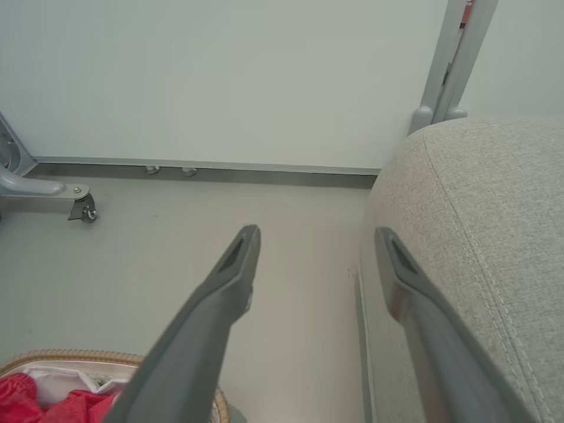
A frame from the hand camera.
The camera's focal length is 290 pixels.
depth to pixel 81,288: 58 cm
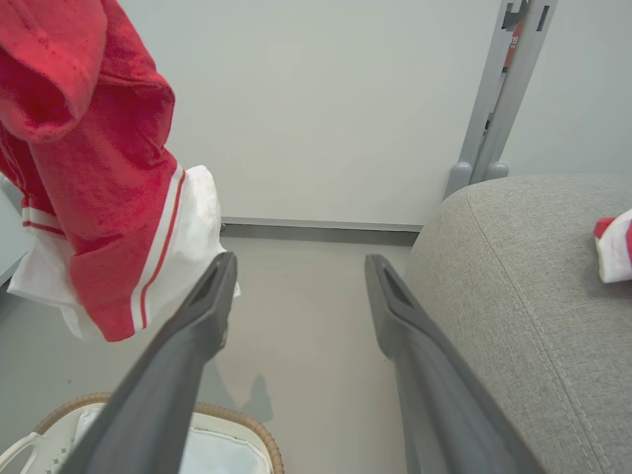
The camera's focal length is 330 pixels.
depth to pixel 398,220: 76 cm
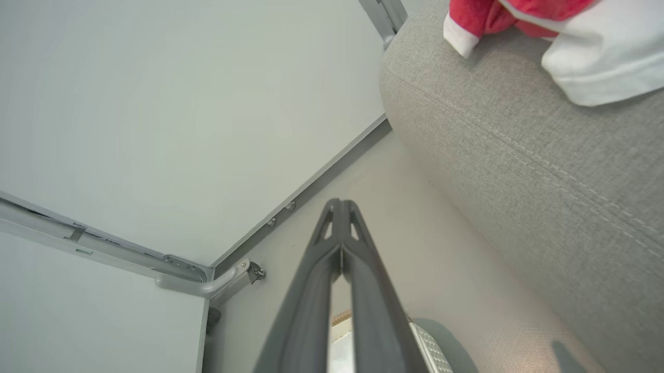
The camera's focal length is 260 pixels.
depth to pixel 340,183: 83 cm
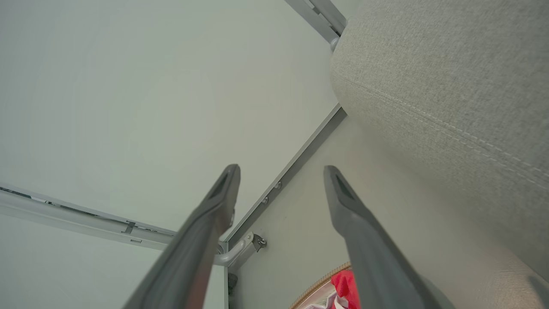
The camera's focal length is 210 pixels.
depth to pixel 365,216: 8 cm
